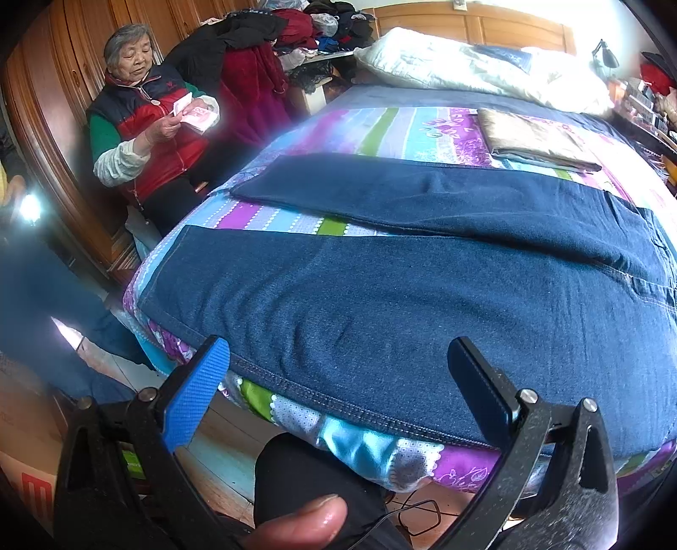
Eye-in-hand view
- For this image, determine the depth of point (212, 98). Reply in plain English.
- In camera coordinates, point (212, 98) has a depth of 70.0 centimeters.
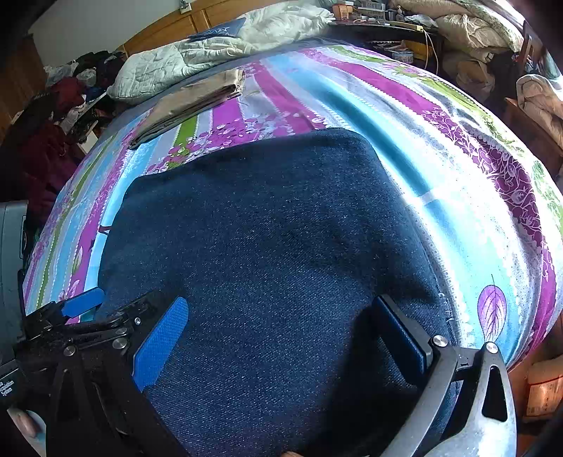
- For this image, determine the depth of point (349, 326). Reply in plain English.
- In camera coordinates, point (349, 326) has a depth of 9.4 centimeters.
